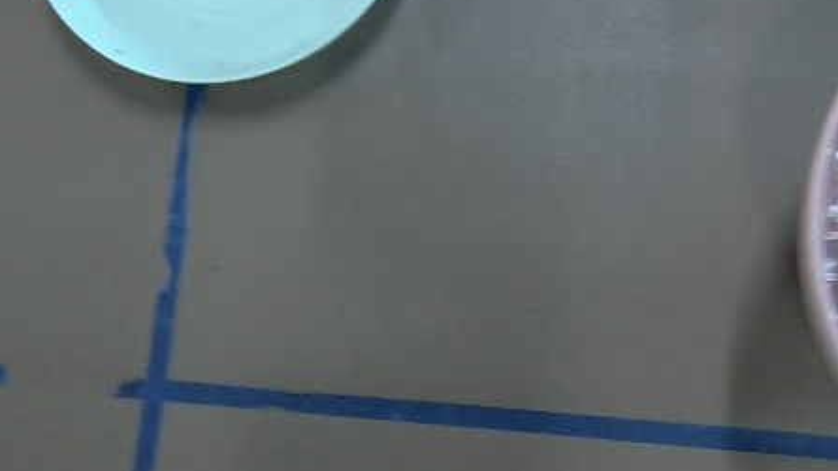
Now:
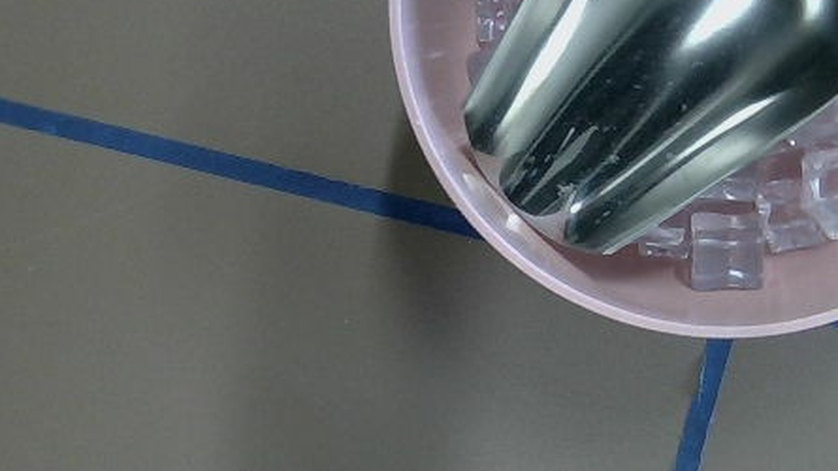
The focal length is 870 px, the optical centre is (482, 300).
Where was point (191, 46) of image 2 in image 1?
[527, 319]
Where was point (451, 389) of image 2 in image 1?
out of view
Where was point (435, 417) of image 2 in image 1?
out of view
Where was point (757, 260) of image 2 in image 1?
out of view
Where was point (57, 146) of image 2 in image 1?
[413, 427]
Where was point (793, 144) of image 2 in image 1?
out of view
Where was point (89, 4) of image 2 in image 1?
[429, 295]
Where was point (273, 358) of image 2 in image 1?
out of view
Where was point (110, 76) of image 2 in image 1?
[455, 356]
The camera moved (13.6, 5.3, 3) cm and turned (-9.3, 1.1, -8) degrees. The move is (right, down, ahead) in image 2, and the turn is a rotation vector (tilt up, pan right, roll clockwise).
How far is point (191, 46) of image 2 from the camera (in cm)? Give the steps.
In image 1: (527, 319)
Lens distortion: small
Without the rotation = (527, 319) rotated by (9.3, -1.1, 8) degrees = (517, 182)
Disparity in x = 517 - 191 = 326 px
Pixels from centre = 517 - 482 = 35 px
Depth = (focal length * move right - pixels from centre * move ahead) / disparity = (870 * 13.6 - 35 * 3) / 326 = (11832 - 105) / 326 = 11727 / 326 = 36.0 cm
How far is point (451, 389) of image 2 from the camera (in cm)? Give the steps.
In image 1: out of view, so can't triangulate
Estimated depth ~ 36.3 cm
